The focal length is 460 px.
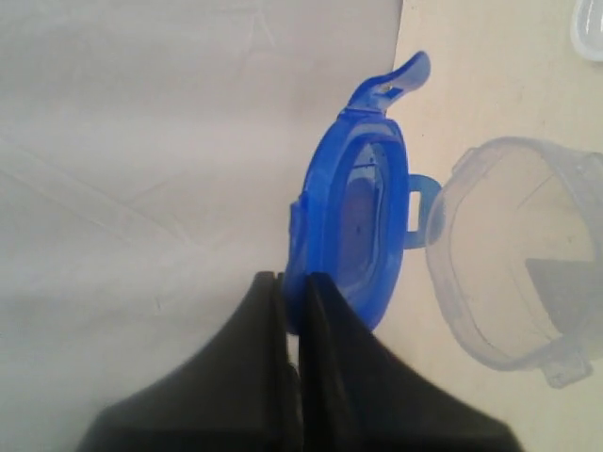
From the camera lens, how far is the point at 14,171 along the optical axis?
48.4cm

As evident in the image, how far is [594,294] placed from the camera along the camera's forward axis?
0.307 m

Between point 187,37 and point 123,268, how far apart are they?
267mm

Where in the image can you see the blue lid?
[352,226]

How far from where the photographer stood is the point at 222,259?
56.0 cm

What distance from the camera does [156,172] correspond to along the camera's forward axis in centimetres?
52.3

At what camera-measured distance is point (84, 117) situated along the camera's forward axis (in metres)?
0.494

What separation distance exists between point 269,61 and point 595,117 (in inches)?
13.42

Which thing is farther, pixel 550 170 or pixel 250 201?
pixel 250 201

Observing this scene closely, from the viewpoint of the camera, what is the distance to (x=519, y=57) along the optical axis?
380 mm

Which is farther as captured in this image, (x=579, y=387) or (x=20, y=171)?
(x=20, y=171)

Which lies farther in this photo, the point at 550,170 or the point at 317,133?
the point at 317,133

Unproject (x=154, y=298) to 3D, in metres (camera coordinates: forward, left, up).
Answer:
(0.543, 0.169, -0.109)

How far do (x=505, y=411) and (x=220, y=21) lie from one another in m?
0.472

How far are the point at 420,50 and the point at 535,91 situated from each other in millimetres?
188

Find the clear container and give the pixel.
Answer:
(514, 253)

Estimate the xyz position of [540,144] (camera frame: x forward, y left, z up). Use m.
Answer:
(0.356, -0.183, 0.046)

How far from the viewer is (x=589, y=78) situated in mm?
319

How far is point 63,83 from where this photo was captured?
19.07 inches
